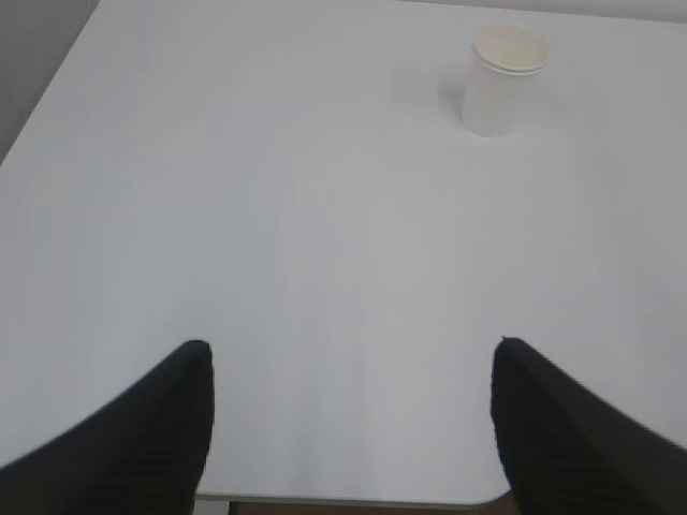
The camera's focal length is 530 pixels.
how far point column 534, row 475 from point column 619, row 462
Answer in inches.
1.0 inches
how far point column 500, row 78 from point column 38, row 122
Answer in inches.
17.2 inches
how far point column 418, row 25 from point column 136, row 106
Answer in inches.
13.9 inches
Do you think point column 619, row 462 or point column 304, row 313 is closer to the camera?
point column 619, row 462
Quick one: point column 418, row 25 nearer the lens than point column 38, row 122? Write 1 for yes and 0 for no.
0
